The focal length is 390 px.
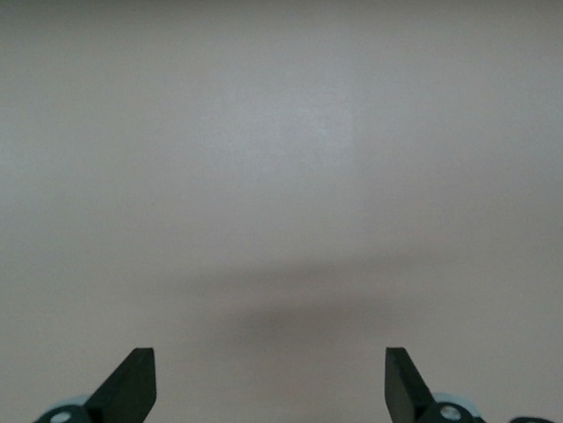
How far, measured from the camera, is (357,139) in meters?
0.59

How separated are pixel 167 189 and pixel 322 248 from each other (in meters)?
0.26

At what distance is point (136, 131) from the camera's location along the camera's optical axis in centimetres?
60.8

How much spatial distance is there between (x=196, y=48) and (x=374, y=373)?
1.883ft

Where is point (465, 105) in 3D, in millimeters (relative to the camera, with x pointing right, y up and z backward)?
(279, 160, -578)

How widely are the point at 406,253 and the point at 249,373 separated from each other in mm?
311

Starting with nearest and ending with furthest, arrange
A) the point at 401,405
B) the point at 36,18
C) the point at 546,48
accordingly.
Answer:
the point at 401,405 → the point at 546,48 → the point at 36,18

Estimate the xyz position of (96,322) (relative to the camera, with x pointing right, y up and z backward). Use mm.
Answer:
(-295, -177, -633)

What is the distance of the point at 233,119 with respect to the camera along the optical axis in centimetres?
59.9

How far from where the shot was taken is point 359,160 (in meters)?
0.59

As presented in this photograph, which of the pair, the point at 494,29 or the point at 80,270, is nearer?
the point at 494,29

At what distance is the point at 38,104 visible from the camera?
61.3cm

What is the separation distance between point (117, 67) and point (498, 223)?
63.3 centimetres

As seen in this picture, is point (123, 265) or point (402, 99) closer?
point (402, 99)

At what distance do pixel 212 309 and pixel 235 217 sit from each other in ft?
0.49

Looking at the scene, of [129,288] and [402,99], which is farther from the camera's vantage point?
[129,288]

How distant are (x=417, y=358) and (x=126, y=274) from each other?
0.48m

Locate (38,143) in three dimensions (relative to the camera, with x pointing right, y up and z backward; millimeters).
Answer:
(-378, 105, -618)

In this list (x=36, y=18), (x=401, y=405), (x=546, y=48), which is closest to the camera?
(x=401, y=405)

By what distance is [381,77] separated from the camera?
58.2 centimetres

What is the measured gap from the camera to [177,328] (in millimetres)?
627

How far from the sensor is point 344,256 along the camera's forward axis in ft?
1.98

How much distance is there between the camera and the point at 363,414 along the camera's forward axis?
2.035ft
